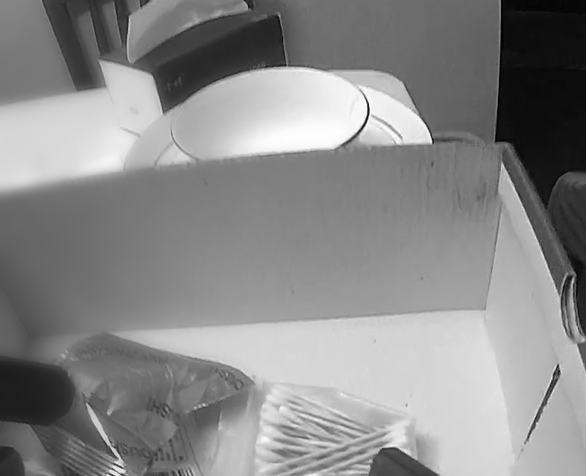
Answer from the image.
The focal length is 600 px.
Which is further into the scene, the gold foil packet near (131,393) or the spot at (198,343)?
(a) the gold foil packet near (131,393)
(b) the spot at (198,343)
(b) the spot at (198,343)
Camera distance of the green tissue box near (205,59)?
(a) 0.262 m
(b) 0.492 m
(b) 0.492 m
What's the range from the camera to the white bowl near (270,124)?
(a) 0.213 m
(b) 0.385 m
(b) 0.385 m
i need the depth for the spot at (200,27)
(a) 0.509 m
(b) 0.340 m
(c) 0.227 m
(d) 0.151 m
(a) 0.509 m
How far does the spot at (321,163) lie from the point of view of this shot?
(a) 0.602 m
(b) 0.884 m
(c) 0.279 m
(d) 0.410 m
(c) 0.279 m
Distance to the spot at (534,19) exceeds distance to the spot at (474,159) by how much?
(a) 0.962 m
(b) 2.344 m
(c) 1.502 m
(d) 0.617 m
(b) 2.344 m
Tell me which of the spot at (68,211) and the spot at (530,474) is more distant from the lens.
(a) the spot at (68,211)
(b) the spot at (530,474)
(a) the spot at (68,211)
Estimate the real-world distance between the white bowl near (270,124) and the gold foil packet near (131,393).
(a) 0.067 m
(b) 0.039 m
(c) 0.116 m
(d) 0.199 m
(d) 0.199 m
